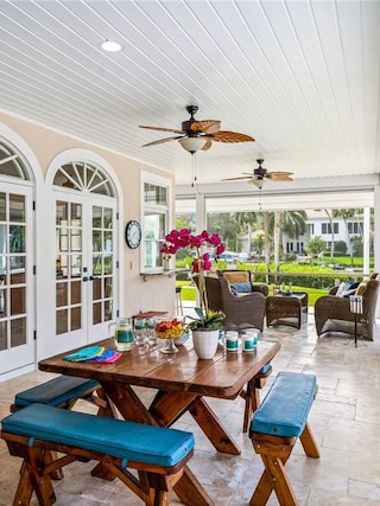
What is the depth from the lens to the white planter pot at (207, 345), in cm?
243.2
